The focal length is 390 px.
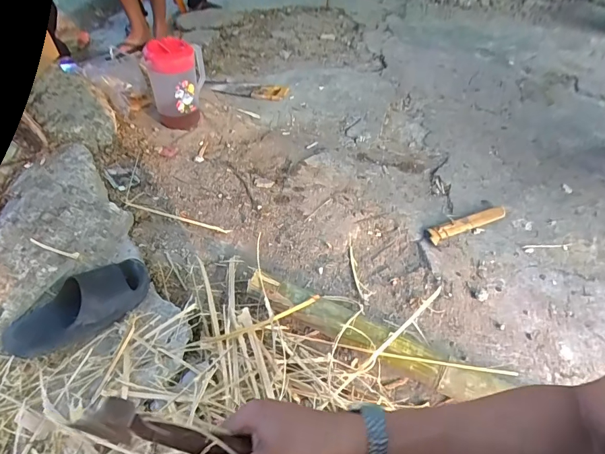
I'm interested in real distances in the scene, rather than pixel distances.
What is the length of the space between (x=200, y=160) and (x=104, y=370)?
0.80 m

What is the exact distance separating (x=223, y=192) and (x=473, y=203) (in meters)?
0.76

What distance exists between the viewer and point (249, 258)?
1.06 meters

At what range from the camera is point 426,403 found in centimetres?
76.0

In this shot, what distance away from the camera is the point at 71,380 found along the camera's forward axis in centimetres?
71.8

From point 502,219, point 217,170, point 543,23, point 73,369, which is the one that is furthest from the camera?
point 543,23

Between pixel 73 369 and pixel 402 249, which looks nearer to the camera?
pixel 73 369

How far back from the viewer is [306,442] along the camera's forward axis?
0.34 metres

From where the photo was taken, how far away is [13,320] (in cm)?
80.3

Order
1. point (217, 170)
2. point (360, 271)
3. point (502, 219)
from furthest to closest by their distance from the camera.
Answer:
point (217, 170)
point (502, 219)
point (360, 271)

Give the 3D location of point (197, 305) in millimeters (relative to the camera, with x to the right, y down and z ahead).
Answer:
(-228, 170, 852)

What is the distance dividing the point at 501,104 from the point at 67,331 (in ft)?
5.34

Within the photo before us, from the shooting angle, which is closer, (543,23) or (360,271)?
(360,271)

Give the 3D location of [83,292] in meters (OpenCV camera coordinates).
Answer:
(-0.441, 0.131, 0.791)

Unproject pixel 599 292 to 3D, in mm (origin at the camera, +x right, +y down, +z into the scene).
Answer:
(716, 158, 948)

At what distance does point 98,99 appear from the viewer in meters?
1.41

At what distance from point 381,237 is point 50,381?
81.5cm

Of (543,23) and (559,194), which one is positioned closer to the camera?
(559,194)

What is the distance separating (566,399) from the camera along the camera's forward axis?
0.38 meters

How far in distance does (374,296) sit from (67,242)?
29.25 inches

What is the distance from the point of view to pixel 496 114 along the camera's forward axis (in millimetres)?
1499

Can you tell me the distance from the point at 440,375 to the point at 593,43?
83.52 inches

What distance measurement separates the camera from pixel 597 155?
4.425 feet
